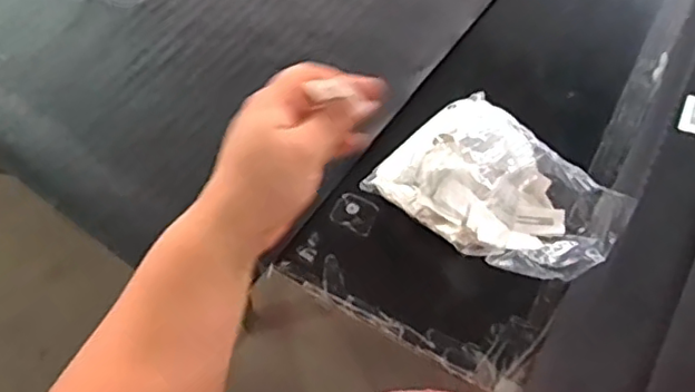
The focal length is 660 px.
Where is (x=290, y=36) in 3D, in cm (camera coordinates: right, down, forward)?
(-6.4, -17.8, 74.0)

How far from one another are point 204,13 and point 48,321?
1.373 m

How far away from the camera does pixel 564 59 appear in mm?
764

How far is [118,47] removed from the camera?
741 mm

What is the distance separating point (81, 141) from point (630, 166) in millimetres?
561

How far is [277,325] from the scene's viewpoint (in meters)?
1.375

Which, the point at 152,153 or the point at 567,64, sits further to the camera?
the point at 567,64

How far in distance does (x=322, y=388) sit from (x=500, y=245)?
833 mm

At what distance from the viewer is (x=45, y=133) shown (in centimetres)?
66.9

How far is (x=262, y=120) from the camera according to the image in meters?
0.411

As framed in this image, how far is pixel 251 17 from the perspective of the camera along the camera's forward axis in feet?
2.487

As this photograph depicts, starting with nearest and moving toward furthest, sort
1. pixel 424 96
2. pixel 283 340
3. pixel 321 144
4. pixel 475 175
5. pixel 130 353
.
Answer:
pixel 130 353 < pixel 321 144 < pixel 475 175 < pixel 424 96 < pixel 283 340

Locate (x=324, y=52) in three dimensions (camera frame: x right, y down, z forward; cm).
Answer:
(-2.5, -15.8, 73.5)

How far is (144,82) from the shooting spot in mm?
717

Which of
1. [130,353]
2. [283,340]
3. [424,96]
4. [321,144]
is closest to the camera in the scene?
[130,353]

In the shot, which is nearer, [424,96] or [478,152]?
[478,152]

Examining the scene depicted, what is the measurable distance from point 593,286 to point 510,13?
0.328 meters

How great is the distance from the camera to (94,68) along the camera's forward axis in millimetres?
723

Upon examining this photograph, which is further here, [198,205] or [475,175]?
[475,175]

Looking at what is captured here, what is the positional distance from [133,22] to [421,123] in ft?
1.141

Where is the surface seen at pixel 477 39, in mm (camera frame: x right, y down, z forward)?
(147, -178, 755)

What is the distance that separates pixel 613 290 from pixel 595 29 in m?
0.322

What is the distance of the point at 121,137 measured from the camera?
2.224ft
